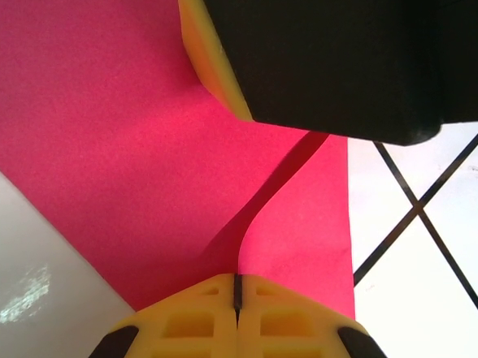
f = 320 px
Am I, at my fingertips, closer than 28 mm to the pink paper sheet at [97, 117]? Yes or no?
no

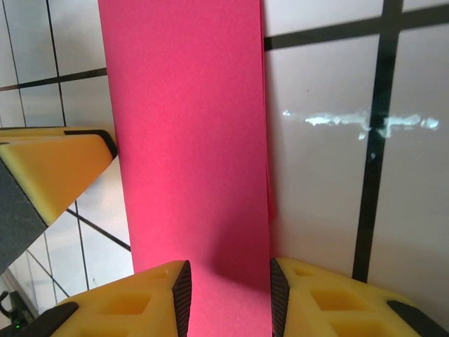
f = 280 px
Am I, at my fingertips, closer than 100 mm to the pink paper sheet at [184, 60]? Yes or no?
yes

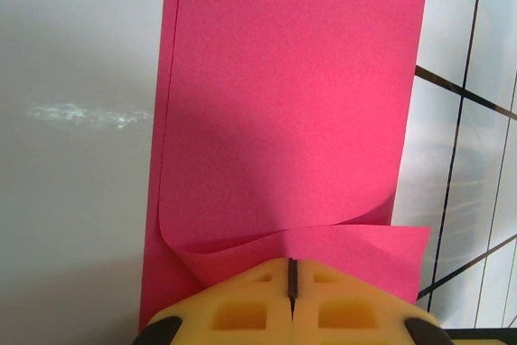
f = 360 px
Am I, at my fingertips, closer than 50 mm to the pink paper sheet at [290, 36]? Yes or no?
no

